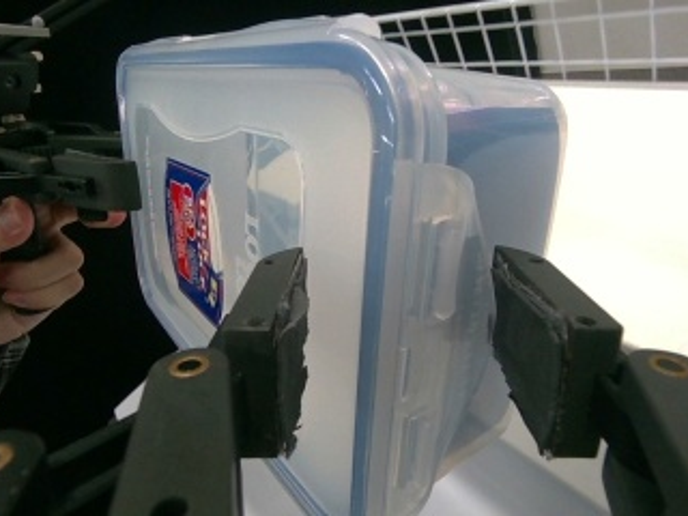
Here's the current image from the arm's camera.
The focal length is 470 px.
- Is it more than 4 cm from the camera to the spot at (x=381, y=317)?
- yep
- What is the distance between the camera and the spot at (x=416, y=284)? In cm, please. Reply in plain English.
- Seen from the camera, the spot at (x=416, y=284) lies at a depth of 9.0 cm.
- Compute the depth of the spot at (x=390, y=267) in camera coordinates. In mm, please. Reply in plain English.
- The spot at (x=390, y=267) appears at a camera distance of 86 mm.
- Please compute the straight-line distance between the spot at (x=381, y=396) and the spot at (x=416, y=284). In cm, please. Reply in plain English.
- Measured in 3D, the distance from the spot at (x=381, y=396) to the spot at (x=416, y=284) is 2.4 cm.
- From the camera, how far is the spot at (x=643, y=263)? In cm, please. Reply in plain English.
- The estimated depth of the spot at (x=643, y=263) from the camera is 38.7 cm.
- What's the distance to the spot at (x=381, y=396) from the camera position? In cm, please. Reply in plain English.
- The z-distance from the camera to the spot at (x=381, y=396) is 9.4 cm.
